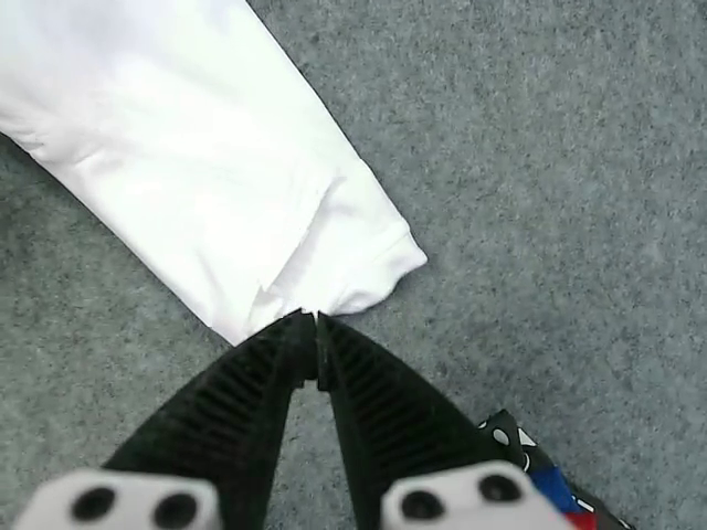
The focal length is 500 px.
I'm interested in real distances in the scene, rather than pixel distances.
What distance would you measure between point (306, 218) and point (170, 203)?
0.070m

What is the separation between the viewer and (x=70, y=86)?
23.9cm

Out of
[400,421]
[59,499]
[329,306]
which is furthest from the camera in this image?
[329,306]

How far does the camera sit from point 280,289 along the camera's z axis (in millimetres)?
269

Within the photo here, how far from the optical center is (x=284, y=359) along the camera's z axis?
0.373 feet

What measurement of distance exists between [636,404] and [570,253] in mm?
117

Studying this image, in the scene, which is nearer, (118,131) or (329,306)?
(118,131)

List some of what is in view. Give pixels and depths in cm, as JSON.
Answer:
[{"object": "white shirt", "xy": [189, 166], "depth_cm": 25.6}]

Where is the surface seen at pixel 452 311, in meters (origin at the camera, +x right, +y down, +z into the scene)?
(0.063, 0.032, 0.299)

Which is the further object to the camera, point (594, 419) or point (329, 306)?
point (594, 419)

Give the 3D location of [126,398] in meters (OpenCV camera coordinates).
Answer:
(-0.117, 0.074, 0.268)

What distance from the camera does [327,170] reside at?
26.8 cm

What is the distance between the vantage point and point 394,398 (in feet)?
0.332

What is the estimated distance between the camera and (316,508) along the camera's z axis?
297 millimetres

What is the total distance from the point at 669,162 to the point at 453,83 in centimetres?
15.2

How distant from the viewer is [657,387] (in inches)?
13.20

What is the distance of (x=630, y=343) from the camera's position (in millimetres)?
327

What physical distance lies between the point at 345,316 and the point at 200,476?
20.6cm
